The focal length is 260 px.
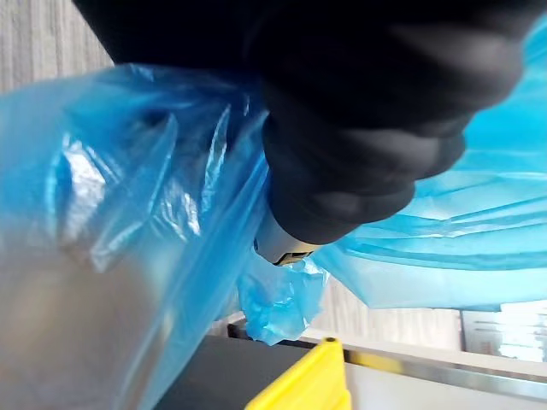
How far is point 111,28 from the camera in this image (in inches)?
4.33

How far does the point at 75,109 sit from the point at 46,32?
669 millimetres

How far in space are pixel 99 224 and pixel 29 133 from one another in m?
0.051

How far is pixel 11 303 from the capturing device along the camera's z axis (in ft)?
0.451

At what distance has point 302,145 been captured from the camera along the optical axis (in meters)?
0.069

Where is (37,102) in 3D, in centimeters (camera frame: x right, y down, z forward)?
(-11.5, -5.3, 12.3)

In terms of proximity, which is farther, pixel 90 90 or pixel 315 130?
pixel 90 90

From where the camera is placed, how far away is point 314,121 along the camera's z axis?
60 millimetres

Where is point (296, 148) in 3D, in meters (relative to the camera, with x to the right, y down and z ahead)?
(0.005, -0.018, 0.071)

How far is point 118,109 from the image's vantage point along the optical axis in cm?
11.6

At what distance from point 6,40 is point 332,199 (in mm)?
758

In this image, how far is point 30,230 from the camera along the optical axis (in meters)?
0.125

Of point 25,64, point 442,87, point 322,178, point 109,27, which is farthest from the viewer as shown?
point 25,64

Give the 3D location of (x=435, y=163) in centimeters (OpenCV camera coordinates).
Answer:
(3.8, -1.2, 6.3)

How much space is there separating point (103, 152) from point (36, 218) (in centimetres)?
4.6

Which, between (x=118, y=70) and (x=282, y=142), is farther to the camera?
(x=118, y=70)

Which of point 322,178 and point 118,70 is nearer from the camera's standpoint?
point 322,178

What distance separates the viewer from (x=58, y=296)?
13.6cm

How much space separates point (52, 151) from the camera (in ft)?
0.383

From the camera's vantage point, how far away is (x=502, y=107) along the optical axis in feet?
0.468

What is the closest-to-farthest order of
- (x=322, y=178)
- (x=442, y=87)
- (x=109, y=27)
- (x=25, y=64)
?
1. (x=442, y=87)
2. (x=322, y=178)
3. (x=109, y=27)
4. (x=25, y=64)

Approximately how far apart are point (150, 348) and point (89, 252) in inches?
2.64
